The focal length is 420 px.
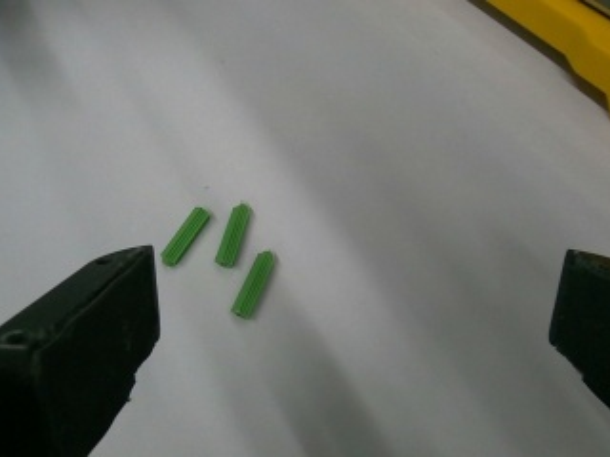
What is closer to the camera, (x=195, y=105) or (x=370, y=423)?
(x=370, y=423)

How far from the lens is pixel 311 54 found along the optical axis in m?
0.20

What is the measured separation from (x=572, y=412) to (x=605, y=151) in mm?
103

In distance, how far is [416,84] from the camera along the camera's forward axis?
0.19 m

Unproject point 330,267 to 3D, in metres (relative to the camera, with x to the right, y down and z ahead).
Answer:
(0.010, 0.014, 0.152)

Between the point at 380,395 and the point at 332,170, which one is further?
the point at 332,170

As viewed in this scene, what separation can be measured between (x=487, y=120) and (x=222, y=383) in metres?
0.15

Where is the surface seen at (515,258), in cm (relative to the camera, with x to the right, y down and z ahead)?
(7.6, 1.1, 14.7)

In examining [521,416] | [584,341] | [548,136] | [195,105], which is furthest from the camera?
[195,105]

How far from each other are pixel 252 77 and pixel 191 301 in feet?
0.37

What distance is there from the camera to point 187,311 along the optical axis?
0.493ft

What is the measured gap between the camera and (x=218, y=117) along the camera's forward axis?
0.622 feet

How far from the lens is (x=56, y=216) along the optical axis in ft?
0.57

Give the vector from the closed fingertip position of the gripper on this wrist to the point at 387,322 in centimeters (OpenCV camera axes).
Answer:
(1.8, 2.4, 2.9)

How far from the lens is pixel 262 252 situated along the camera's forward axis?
156 mm

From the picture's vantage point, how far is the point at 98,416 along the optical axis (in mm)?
68

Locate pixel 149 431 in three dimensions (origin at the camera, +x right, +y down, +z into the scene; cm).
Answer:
(-5.0, 6.6, 13.4)

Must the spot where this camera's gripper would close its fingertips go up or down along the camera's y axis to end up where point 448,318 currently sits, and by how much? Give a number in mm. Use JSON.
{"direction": "down", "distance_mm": 22}

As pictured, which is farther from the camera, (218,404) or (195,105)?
(195,105)

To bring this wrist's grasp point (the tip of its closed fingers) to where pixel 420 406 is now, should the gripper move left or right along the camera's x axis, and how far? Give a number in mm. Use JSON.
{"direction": "right", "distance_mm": 26}

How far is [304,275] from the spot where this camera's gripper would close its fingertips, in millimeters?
42

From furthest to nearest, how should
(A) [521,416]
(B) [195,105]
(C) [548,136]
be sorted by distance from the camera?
(B) [195,105], (C) [548,136], (A) [521,416]

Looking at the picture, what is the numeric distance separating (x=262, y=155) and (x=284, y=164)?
0.038ft

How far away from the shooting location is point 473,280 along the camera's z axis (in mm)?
145

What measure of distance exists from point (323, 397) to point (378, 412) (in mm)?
18

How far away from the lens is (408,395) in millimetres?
131

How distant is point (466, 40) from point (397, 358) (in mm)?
153
